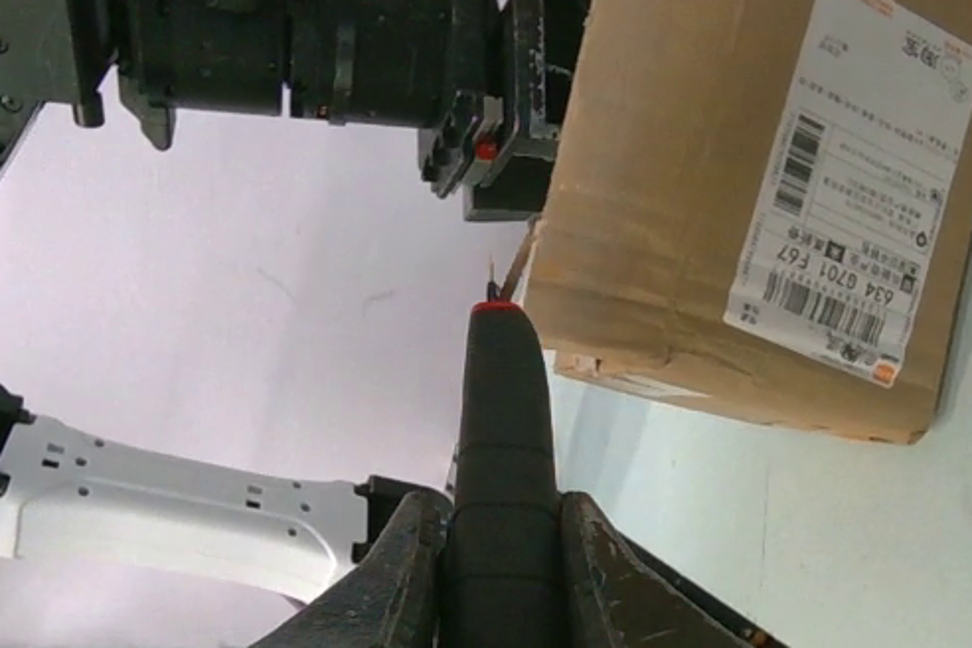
I'd like the real length of the white label seen at [828, 285], please. -> That's around 12.9 cm.
how far is it the box seen at [759, 226] to the white label seen at [828, 285] -> I'd say 3.4 cm.
The box is how far from the camera? -> Looks like 28.5 cm.
distance camera the white label seen at [828, 285] -> Close to 29.4 cm.
